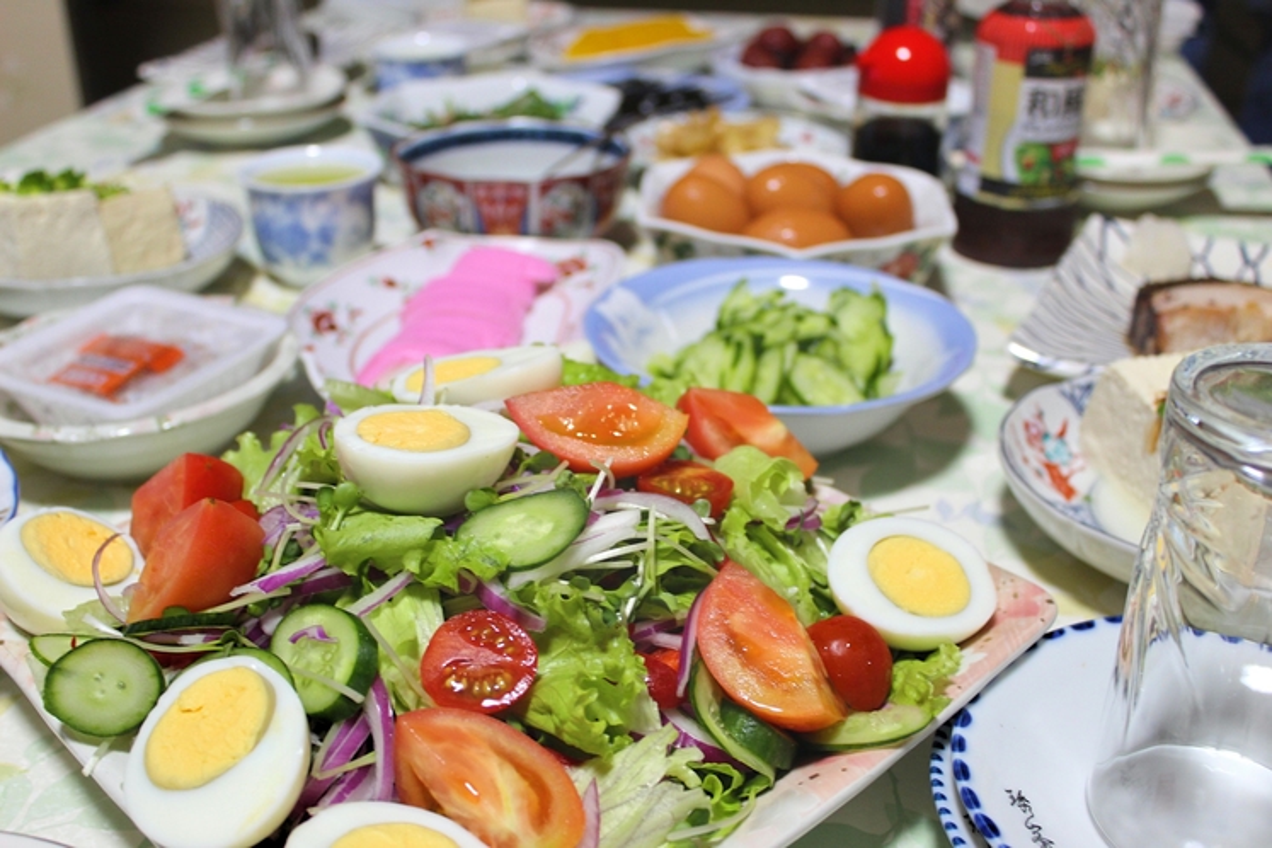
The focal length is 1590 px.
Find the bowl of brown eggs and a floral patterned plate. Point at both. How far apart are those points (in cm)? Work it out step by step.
Bowl of brown eggs: pixel (797, 212), depth ≈ 84.3 cm
Floral patterned plate: pixel (411, 268), depth ≈ 85.3 cm
Gap in the image plane ≈ 20.8 cm
Depth gap = 85.3 - 84.3 = 1.0 cm
Straight-line distance = √(gap in the image plane² + depth gap²) = √(20.8² + 1.0²) = 20.8 cm
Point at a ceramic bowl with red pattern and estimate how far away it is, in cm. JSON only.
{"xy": [515, 177], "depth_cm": 96.1}
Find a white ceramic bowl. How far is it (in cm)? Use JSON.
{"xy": [699, 305], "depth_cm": 78.6}
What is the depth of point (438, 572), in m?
0.552
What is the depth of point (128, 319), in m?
0.754
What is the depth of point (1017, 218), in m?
0.893
